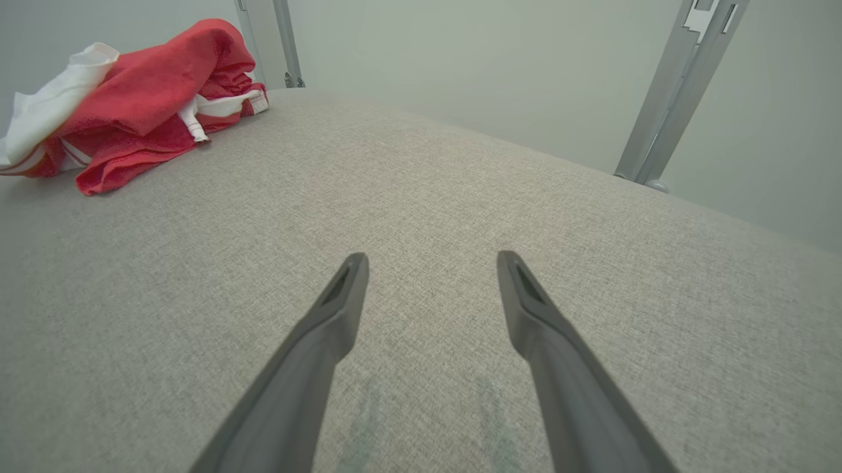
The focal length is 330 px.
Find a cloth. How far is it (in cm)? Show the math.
Pixel: (176, 92)
Edges: (99, 64), (153, 166)
Size in the image = √((153 - 99)² + (166 - 64)²) = 115 px
True size ≈ 9.9 cm
Distance = focal length · true size / size in the image = 330 · 9.9 / 115 = 28.4 cm
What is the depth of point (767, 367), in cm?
14.8
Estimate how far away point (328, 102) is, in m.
0.453
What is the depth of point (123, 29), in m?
0.705
